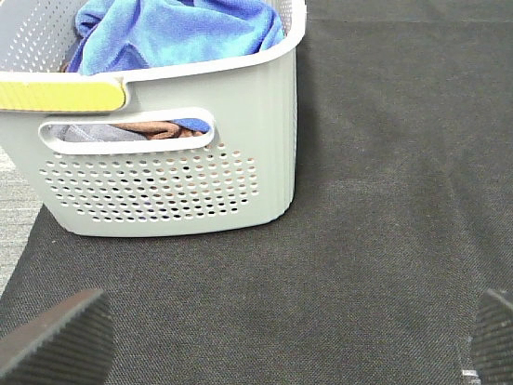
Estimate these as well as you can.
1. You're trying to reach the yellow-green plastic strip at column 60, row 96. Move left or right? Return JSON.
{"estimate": "left"}
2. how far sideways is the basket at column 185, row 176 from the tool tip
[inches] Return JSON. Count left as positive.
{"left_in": 3.3}
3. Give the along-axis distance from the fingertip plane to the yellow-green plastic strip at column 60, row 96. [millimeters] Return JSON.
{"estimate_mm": 195}
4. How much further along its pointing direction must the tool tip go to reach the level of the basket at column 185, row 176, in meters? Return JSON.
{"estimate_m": 0.251}
